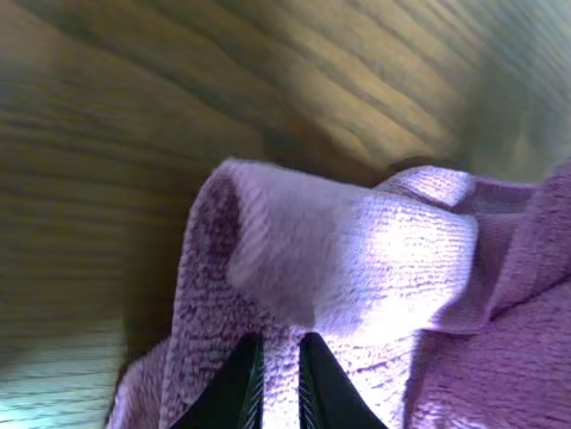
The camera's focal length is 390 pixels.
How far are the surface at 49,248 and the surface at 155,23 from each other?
The surface at 155,23 lies at a distance from the surface at 49,248 of about 6.2 centimeters.
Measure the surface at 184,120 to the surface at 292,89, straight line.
Between the surface at 184,120 and the surface at 292,89, the distance is 3.9 centimeters.
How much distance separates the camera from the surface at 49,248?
Along the camera's viewing axis, the surface at 49,248 is 9.0 centimeters out.
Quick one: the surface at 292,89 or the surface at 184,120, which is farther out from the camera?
Between the surface at 184,120 and the surface at 292,89, the more distant from the lens is the surface at 292,89.
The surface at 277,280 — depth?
The distance between the lens and the surface at 277,280 is 9.0 centimeters.
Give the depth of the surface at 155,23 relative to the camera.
In camera coordinates, the surface at 155,23 has a depth of 9.7 centimeters.
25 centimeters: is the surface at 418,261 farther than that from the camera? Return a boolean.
False
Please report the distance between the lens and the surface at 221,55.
The surface at 221,55 has a depth from the camera of 10.9 centimeters.
